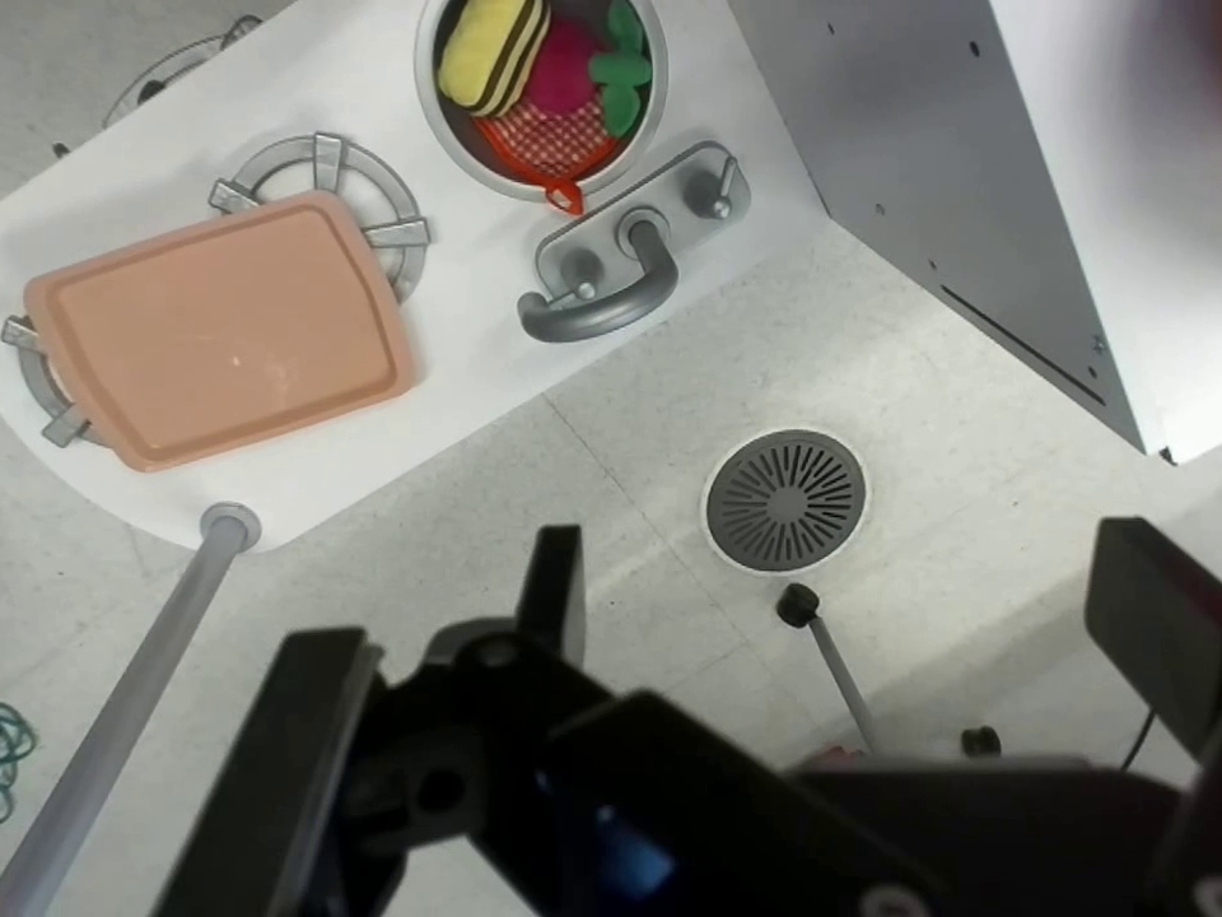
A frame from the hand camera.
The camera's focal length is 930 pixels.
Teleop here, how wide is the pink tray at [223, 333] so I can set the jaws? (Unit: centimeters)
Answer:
14.9
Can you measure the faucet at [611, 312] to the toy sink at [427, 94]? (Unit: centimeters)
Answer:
21.5
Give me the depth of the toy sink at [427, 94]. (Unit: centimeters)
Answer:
60.3
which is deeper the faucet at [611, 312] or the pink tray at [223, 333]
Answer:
pink tray
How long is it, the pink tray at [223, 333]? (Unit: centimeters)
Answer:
23.2
